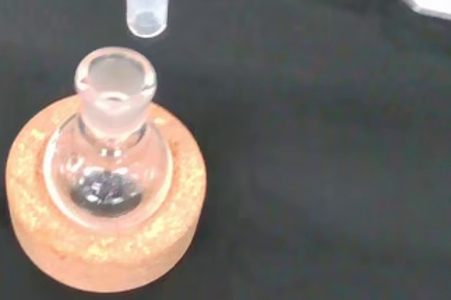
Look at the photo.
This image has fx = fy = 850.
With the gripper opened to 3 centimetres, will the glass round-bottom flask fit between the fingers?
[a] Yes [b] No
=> b
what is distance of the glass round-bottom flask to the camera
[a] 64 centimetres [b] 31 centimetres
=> b
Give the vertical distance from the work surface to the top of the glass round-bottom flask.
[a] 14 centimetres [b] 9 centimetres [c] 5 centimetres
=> b
